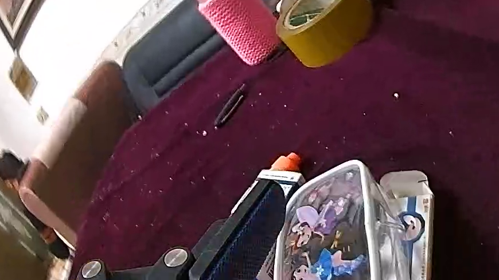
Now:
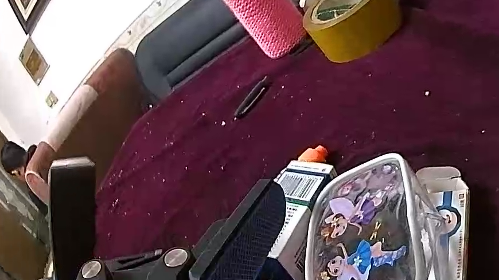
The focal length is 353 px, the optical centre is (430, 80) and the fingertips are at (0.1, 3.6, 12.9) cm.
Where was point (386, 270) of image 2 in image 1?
[345, 279]
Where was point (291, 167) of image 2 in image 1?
[262, 176]
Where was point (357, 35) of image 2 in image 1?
[328, 39]
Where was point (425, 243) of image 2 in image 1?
[385, 251]
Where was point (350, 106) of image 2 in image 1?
[323, 112]
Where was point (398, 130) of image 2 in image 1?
[370, 135]
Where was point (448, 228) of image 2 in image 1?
[413, 234]
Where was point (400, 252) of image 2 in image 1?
[357, 261]
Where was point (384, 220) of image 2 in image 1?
[344, 228]
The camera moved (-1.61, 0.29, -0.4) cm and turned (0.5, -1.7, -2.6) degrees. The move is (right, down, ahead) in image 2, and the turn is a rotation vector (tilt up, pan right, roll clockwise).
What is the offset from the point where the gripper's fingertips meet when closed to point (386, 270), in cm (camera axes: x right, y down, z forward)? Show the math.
In image 1: (345, 279)
Lens distortion: too large to triangulate
Depth ≈ 12.8 cm
Right of the camera ≈ -1.8 cm
Down from the camera ≈ 7.7 cm
Offset = (right, down, depth) - fingertips = (-1.8, 7.7, 12.8) - (0.1, 3.6, 12.9) = (-1.9, 4.1, -0.1) cm
If I closed now, would that point be between the fingertips? no
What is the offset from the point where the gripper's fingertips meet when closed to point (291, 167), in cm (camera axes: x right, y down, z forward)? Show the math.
In image 1: (262, 176)
Lens distortion: too large to triangulate
Depth ≈ 21.7 cm
Right of the camera ≈ -9.2 cm
Down from the camera ≈ 5.8 cm
Offset = (right, down, depth) - fingertips = (-9.2, 5.8, 21.7) - (0.1, 3.6, 12.9) = (-9.3, 2.2, 8.8) cm
If I closed now, would that point be between the fingertips? no
